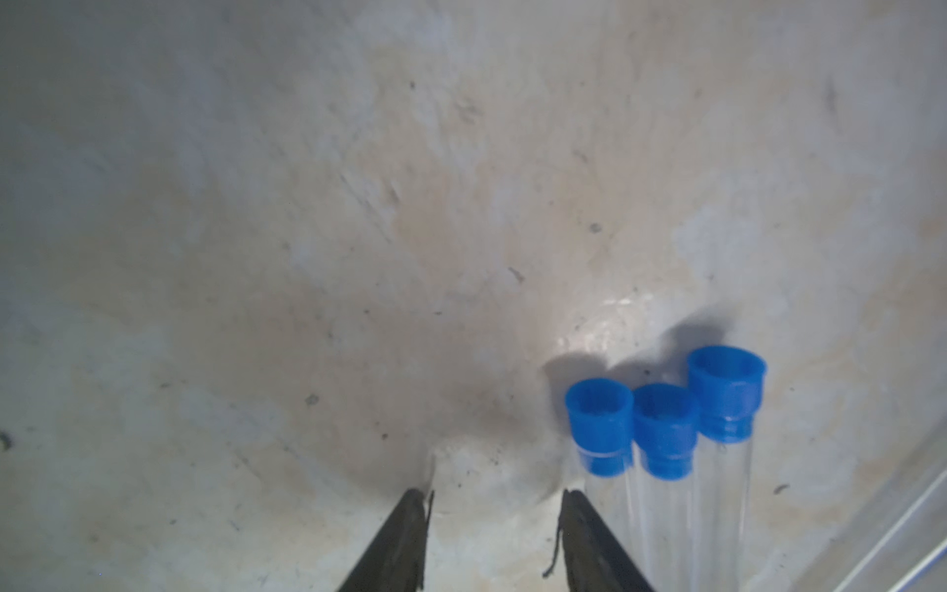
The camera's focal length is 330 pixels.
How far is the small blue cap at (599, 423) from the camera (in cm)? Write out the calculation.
True size ≈ 2.3 cm
Opposite edges: (599, 378), (599, 475)
Apparent size = 475 - 378 = 97 px
Distance from the camera = focal length * true size / apparent size = 330 * 2.3 / 97 = 7.8 cm
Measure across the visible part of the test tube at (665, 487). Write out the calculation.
True size ≈ 1.7 cm
Opposite edges: (637, 487), (694, 488)
Apparent size = sqrt((694 - 637)^2 + (488 - 487)^2) = 57 px
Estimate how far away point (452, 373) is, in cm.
8.0
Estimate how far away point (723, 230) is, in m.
0.07
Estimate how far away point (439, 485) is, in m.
0.09
